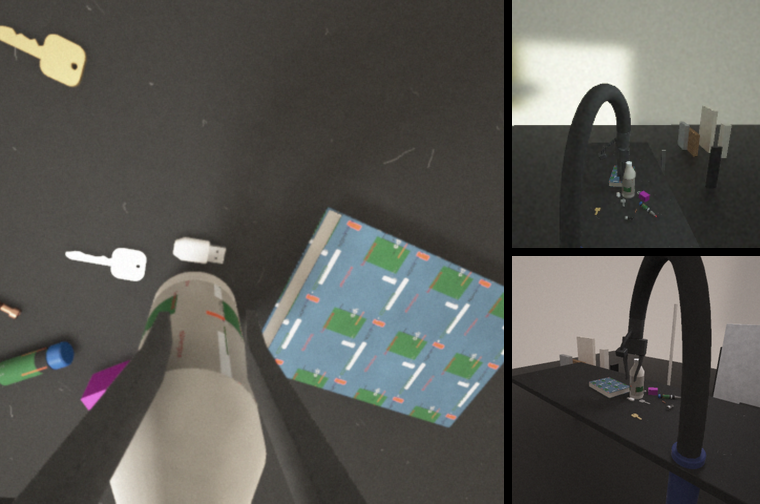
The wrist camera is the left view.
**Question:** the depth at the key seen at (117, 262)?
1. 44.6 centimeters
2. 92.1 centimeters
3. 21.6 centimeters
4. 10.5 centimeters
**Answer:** 3

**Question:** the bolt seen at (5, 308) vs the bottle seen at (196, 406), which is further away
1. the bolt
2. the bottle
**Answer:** 1

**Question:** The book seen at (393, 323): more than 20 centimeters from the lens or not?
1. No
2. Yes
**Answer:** 2

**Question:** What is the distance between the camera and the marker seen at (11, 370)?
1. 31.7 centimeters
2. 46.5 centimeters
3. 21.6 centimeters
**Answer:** 3

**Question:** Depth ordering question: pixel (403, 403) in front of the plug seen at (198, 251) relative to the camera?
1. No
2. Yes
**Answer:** 1

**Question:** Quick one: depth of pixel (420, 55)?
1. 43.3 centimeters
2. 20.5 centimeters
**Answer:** 2

